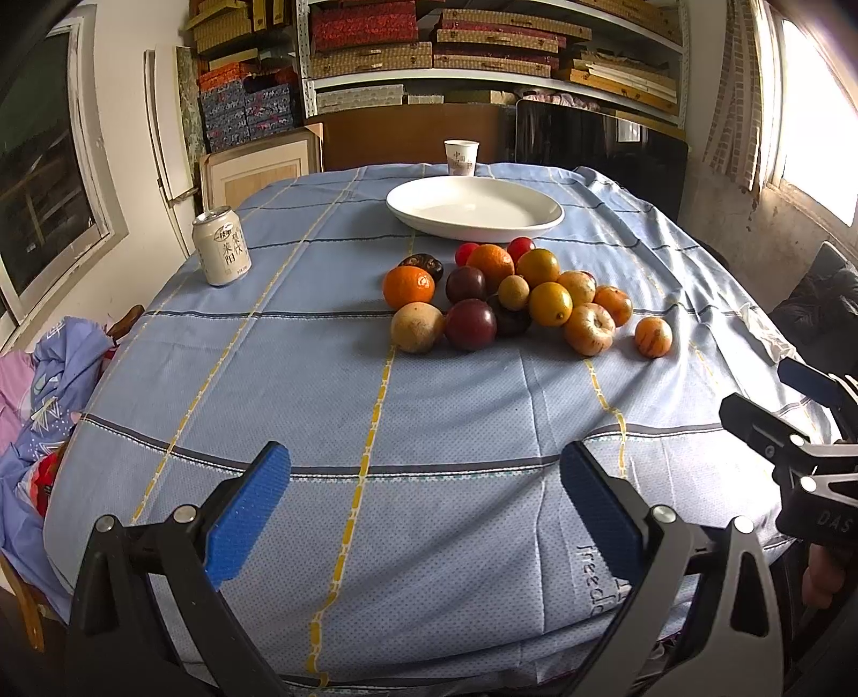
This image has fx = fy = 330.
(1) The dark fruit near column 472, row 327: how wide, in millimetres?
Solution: 38 millimetres.
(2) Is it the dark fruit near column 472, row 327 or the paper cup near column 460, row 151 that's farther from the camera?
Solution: The paper cup.
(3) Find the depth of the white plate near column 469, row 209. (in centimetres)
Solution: 48.2 centimetres.
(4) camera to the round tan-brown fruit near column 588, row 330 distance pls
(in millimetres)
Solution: 240 millimetres.
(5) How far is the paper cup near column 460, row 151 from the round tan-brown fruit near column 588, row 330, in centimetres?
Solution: 52.7 centimetres.
